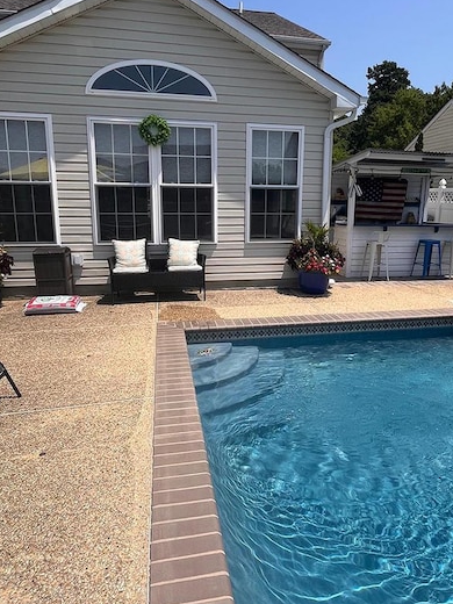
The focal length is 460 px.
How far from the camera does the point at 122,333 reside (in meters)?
6.04

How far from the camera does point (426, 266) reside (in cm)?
1014

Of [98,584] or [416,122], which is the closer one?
[98,584]

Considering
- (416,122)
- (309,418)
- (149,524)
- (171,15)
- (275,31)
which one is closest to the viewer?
(149,524)

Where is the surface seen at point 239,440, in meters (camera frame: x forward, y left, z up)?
(4.32, -0.13, -1.30)

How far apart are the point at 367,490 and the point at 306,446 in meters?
0.73

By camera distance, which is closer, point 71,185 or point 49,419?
point 49,419

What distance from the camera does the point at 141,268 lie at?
7.83 metres

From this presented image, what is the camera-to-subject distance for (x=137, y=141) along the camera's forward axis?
26.4 feet

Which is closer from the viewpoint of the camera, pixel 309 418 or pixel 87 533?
pixel 87 533

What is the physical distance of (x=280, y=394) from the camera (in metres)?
5.17

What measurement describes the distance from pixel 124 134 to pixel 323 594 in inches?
290

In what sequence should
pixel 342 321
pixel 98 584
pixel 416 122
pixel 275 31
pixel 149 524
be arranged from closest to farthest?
pixel 98 584 → pixel 149 524 → pixel 342 321 → pixel 275 31 → pixel 416 122

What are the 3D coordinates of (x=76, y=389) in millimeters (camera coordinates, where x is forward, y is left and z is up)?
(4332, 1374, -809)

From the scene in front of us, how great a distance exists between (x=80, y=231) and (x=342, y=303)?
15.2 feet

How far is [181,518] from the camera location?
2.46m

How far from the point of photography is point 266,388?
5300mm

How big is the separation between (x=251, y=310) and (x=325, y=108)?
166 inches

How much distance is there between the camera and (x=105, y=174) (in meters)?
8.05

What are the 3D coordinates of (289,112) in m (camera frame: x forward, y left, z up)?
(8.37, -1.16, 3.44)

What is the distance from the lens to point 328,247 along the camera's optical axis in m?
8.42

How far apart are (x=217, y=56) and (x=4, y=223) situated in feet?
15.1

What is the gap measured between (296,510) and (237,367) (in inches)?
96.0
